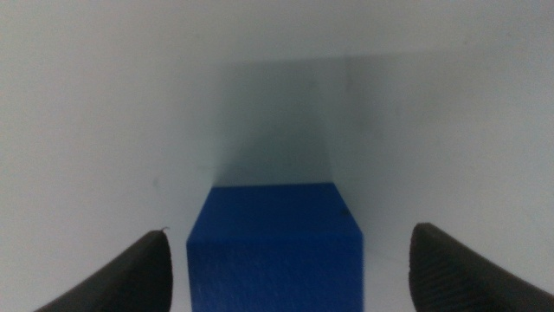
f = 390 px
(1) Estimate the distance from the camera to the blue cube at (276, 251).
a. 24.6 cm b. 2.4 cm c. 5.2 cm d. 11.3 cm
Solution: d
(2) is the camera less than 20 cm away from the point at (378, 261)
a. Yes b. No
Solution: a
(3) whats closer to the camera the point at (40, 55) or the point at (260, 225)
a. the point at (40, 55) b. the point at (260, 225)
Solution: b
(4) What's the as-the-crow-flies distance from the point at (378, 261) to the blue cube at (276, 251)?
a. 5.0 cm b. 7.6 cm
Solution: b
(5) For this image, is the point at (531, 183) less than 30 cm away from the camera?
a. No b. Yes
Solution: b
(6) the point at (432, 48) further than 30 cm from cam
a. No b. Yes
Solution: a
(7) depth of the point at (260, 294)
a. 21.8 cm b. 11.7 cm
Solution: b
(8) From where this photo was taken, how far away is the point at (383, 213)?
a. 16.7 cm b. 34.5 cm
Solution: a
